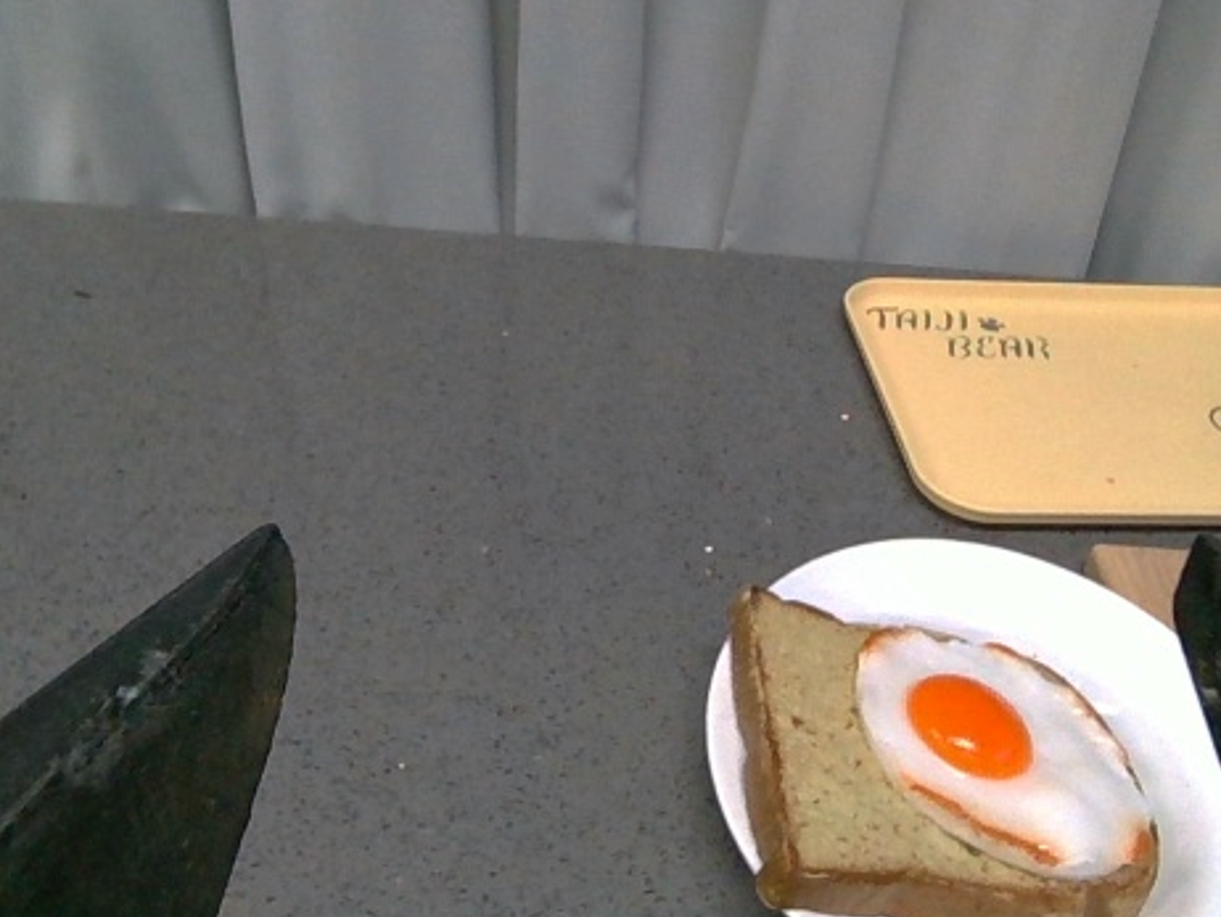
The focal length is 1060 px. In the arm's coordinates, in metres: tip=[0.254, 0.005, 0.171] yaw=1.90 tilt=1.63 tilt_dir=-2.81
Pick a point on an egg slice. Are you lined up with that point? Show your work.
Egg slice: at (952, 780)
Going straight down, the gripper lands: below the image
Error right in the image ≈ 0.102 m
Error up in the image ≈ 0.165 m
Image right, in the arm's axes = (cos(yaw), sin(yaw)) = (cos(1.90), sin(1.90)) = (-0.323, 0.946)
Image up, in the arm's axes = (-sin(yaw), cos(yaw)) = (-0.946, -0.323)
Move = error right × image right + error up × image up = 0.102 × (-0.323, 0.946) + 0.165 × (-0.946, -0.323) = (-0.189, 0.043) m
Goal = tip + move = (0.254, 0.005) + (-0.189, 0.043) = (0.065, 0.048) m
Distance to move = √((-0.189)² + 0.043²) = 0.194 m
Lined up (within 0.02 m)? 0.194 ≥ 0.02, so no
